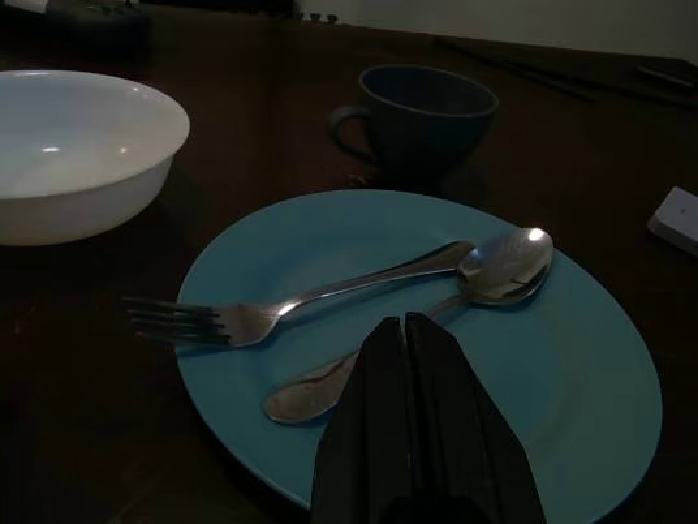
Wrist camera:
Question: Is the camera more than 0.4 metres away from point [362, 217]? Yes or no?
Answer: No

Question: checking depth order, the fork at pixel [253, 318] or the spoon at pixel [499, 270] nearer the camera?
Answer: The fork

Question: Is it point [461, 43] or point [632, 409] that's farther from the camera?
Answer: Point [461, 43]

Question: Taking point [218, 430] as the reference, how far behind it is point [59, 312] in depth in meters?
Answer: Approximately 0.057 metres

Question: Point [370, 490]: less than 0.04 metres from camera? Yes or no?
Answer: No

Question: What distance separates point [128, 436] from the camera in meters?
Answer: Approximately 0.194 metres

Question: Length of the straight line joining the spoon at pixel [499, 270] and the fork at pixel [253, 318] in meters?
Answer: Approximately 0.130 metres

